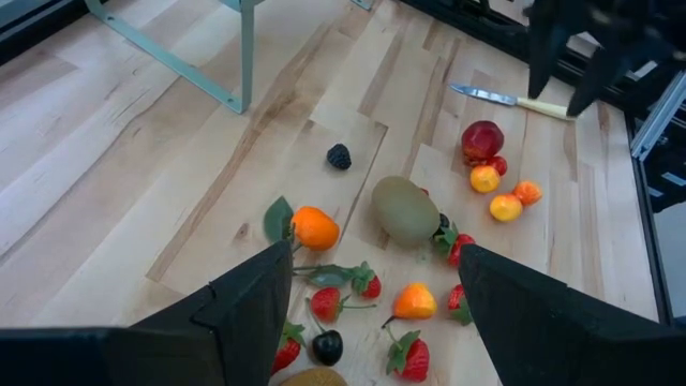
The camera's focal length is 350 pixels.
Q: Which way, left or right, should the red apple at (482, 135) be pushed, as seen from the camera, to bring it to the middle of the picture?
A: left
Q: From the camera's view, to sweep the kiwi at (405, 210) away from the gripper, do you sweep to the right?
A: yes
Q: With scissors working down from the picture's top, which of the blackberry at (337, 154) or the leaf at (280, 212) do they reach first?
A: the blackberry
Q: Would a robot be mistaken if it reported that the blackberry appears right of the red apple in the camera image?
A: yes
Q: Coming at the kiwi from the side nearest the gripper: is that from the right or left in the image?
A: left
